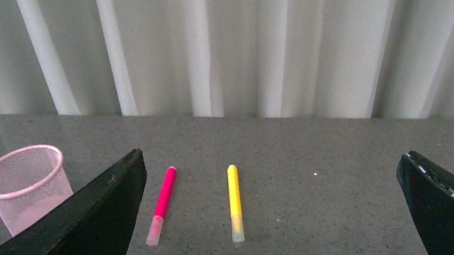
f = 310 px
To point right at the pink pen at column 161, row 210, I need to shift 12.0 cm to the left and 28.8 cm down.
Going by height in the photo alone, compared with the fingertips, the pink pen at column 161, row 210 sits lower.
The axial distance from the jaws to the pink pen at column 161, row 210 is 20.9 cm.
